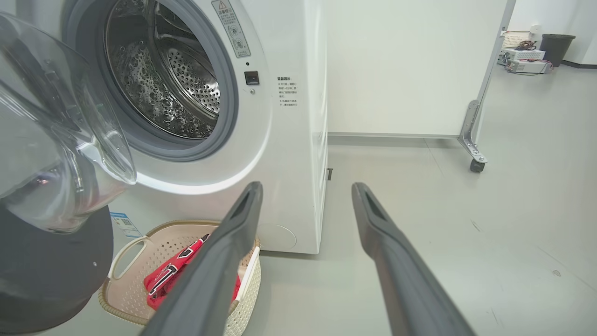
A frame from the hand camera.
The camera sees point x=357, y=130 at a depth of 39.9 inches.
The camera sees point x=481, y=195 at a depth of 29.1 inches.
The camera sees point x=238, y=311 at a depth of 15.2 inches.
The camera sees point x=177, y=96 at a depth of 28.9 inches.
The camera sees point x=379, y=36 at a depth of 30.7 inches.
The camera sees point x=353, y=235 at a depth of 25.4 inches.
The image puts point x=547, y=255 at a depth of 21.3 inches.
